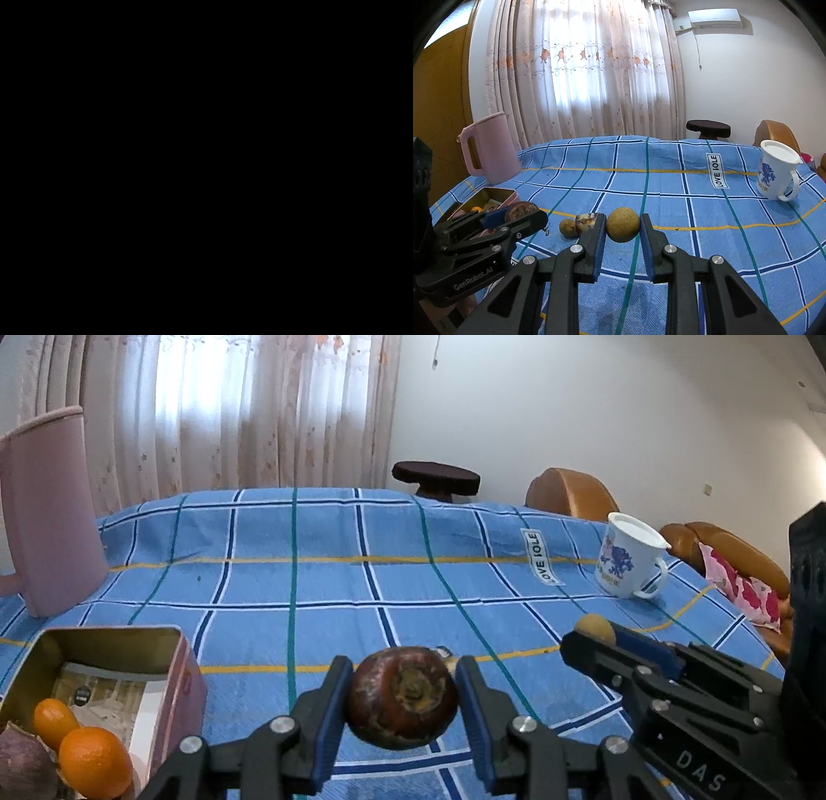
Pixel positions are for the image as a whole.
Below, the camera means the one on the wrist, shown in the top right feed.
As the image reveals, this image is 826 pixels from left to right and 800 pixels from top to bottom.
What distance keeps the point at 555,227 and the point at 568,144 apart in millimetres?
286

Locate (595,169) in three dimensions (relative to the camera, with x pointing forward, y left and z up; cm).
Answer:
(38.5, 6.4, 2.1)

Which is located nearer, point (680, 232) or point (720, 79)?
point (680, 232)

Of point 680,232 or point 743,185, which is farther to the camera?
point 743,185

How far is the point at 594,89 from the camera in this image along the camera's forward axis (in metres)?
1.197

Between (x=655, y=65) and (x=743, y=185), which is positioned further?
(x=655, y=65)

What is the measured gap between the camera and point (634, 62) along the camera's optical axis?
1.341 meters

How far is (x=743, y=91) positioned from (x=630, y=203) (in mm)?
2417

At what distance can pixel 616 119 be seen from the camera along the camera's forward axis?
4.552 ft

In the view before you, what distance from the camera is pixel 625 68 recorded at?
1279 mm

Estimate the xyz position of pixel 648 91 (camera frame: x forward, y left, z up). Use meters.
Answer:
(1.614, -0.314, 0.985)

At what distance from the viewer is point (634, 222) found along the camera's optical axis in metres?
0.110

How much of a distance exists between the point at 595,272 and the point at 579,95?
1.341 meters

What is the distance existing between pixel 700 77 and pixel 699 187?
2.389 m

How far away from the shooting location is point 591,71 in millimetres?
1116

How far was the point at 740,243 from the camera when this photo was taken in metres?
0.151

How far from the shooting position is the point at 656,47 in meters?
1.468
